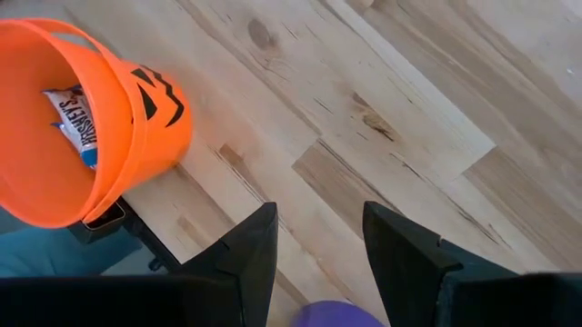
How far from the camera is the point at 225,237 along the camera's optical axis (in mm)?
76

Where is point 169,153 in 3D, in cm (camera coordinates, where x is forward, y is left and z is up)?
(27.4, 11.8, 0.9)

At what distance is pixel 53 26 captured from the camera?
0.21m

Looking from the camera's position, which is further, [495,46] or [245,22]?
[245,22]

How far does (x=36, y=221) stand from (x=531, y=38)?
38.4 cm

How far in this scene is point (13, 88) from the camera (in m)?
0.24

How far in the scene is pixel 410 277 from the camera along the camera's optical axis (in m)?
0.07

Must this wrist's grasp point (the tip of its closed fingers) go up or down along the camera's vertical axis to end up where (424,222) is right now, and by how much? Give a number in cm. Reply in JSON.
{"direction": "down", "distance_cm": 3.1}

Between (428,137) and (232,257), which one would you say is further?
(428,137)

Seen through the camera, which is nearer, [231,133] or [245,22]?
[245,22]

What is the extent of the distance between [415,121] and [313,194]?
0.11m

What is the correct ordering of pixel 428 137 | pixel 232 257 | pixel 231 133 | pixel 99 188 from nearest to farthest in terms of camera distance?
pixel 232 257
pixel 99 188
pixel 428 137
pixel 231 133

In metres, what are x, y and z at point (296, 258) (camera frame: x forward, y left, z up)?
(0.292, -0.001, -0.094)

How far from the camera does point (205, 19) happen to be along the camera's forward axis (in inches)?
10.81

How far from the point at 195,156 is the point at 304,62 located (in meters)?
0.15

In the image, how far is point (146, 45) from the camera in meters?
0.30

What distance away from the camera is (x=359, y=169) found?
0.26m

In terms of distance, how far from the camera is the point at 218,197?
307mm

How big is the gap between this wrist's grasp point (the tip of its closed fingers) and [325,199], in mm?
163

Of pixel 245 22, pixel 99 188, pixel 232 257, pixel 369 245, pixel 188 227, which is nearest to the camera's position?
pixel 232 257

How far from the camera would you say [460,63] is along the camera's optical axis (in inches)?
8.60

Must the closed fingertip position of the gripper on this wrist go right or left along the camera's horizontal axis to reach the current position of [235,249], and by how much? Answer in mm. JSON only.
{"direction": "left", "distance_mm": 25}

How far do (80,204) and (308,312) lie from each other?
227 mm

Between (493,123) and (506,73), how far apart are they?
0.119 ft

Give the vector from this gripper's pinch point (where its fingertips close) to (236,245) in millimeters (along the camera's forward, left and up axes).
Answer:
(-39, 25, -1)

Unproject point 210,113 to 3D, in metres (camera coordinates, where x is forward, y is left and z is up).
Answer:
(0.291, 0.085, 0.050)

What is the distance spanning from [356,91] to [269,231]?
0.19m
